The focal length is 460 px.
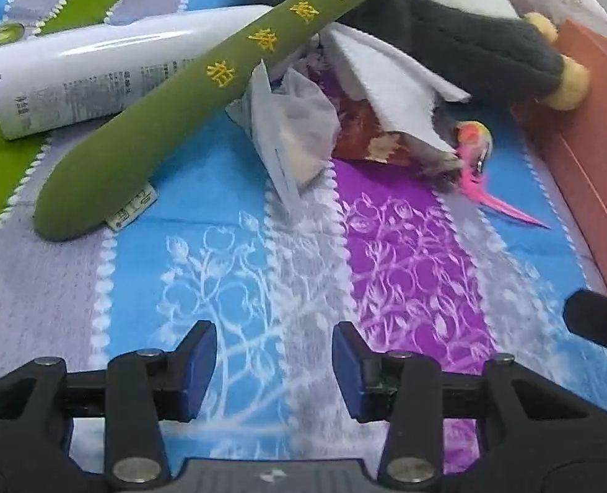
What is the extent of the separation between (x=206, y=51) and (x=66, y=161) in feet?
0.371

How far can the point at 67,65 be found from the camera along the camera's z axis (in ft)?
0.725

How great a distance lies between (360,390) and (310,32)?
23.0 cm

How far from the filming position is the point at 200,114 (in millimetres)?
231

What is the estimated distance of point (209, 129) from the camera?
0.274 meters

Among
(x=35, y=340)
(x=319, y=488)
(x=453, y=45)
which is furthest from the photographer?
(x=453, y=45)

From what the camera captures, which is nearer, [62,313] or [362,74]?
[62,313]

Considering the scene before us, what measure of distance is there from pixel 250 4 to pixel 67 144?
210 millimetres

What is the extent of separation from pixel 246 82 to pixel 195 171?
57 mm

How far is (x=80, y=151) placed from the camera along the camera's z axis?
203 mm

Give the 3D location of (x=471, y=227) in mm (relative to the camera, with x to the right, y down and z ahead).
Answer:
(110, -12, 291)

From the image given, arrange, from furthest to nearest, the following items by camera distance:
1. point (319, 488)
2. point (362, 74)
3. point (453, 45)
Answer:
1. point (453, 45)
2. point (362, 74)
3. point (319, 488)

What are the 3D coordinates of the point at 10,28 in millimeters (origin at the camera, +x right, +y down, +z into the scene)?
(-224, -167, 275)

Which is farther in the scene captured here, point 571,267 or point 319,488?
point 571,267

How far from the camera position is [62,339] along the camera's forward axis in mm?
167

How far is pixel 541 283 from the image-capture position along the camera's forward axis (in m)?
0.266

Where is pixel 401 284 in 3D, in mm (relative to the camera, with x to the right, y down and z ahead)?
(51, 20, 240)

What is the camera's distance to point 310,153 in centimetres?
26.8

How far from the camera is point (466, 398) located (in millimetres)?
96

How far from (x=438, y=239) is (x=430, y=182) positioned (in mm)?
61

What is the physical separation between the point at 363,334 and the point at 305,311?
0.098 ft

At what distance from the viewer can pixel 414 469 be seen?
6.2 cm

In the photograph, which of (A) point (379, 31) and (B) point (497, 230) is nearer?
(B) point (497, 230)
